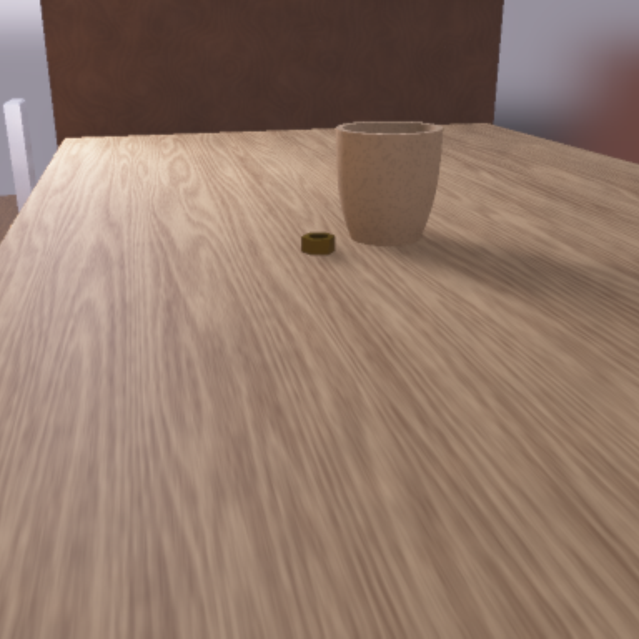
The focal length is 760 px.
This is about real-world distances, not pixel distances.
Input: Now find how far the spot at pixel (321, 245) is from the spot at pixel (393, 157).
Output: Approx. 2.7 in.
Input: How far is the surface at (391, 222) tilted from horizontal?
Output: Approx. 75°.
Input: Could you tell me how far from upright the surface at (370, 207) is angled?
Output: Approx. 11°.
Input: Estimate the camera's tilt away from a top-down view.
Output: Approx. 69°.
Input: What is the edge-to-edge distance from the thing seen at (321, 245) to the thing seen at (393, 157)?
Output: Approx. 0.8 in.
